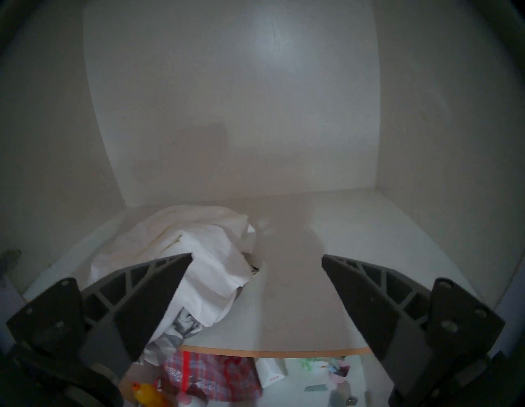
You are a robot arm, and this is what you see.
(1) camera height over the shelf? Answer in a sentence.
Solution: It's 25.9 cm up.
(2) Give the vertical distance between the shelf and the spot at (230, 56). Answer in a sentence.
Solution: It's 43.5 cm up.
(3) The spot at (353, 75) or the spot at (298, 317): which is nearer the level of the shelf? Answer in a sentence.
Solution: The spot at (298, 317) is lower.
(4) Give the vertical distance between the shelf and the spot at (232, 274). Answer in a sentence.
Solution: Its height is 7.0 cm.
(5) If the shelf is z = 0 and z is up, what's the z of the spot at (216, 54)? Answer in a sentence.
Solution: Its height is 44.9 cm.
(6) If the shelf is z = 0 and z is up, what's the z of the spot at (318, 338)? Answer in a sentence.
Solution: Its height is 0.0 cm.
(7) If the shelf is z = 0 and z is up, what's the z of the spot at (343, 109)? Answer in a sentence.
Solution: Its height is 24.7 cm.
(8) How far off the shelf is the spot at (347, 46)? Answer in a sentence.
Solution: It's 42.1 cm up.
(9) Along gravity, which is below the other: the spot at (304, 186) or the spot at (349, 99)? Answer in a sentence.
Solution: The spot at (304, 186) is lower.
